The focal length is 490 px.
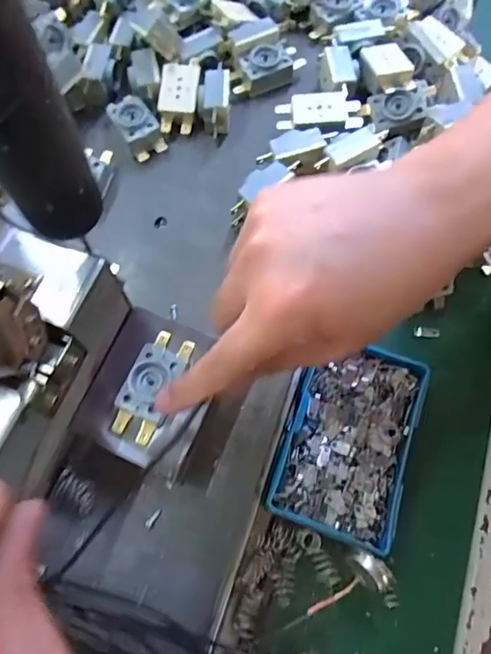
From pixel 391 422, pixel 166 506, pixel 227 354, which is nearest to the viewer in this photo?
pixel 227 354

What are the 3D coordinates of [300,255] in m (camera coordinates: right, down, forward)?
(0.021, -0.028, 0.189)

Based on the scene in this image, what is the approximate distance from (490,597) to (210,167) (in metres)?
0.319

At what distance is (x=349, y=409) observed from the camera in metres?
0.313

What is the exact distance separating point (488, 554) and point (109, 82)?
0.403 metres

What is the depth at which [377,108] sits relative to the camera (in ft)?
1.139

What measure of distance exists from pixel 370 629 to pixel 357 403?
12.4 centimetres

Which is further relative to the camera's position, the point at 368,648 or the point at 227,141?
the point at 227,141

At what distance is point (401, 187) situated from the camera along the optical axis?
0.669ft

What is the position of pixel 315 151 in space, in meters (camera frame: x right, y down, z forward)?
(0.047, -0.118, 0.328)

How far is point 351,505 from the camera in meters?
0.295

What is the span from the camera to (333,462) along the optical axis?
30.5 cm

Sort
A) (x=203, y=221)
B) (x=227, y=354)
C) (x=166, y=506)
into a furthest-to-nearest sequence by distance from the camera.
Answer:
(x=203, y=221)
(x=166, y=506)
(x=227, y=354)

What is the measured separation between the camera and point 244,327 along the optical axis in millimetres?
197

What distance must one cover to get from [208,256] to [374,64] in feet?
0.606

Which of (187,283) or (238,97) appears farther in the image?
(238,97)

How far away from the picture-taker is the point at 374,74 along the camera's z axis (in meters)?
0.343

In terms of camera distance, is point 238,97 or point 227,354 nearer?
point 227,354

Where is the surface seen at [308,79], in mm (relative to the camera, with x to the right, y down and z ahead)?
(49, -196, 382)

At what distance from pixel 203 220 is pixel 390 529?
8.86 inches

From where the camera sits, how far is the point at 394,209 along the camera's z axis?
198 millimetres

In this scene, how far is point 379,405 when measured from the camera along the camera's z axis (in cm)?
31.2

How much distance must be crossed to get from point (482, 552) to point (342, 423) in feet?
0.342
